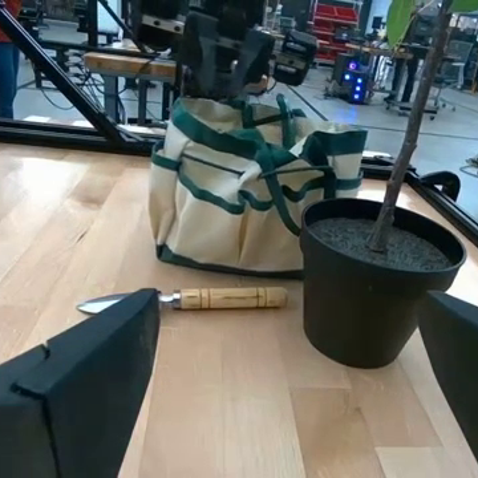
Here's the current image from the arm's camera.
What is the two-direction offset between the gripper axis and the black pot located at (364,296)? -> 0.062 metres right / 0.081 metres down
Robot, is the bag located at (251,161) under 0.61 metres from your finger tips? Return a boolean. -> true
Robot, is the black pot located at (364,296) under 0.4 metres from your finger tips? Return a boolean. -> true
